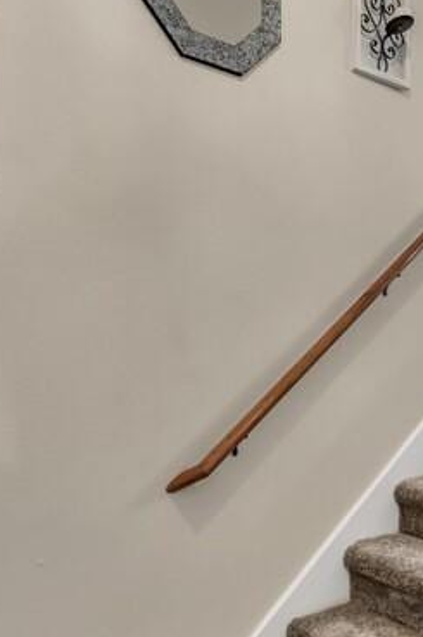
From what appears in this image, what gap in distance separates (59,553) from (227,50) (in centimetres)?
135

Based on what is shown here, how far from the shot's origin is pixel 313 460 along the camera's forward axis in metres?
1.70

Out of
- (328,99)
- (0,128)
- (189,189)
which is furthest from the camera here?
(328,99)

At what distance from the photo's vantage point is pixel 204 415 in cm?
149

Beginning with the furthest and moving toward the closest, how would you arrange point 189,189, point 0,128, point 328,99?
1. point 328,99
2. point 189,189
3. point 0,128

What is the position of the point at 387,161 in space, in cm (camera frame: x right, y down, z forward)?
(59, -51, 202)

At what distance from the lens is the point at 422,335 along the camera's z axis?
6.73ft

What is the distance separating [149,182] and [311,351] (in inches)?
24.3

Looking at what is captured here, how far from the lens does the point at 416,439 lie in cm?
197

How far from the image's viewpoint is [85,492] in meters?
1.31

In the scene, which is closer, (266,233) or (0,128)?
(0,128)

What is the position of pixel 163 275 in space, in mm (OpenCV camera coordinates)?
(-119, -98, 1475)

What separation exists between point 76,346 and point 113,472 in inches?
12.2

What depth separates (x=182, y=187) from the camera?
1.53 meters

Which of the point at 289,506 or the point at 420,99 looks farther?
the point at 420,99

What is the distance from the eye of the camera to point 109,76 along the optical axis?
145 centimetres

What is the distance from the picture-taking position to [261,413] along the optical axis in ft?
4.82

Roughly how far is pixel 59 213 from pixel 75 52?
37 centimetres

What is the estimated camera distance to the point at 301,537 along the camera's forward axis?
1654 millimetres

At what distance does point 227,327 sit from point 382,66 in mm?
1092

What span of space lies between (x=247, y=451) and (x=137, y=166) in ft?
2.59

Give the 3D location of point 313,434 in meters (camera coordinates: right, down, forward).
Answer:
(0.31, 0.36, 1.71)

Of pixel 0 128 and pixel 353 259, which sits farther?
pixel 353 259
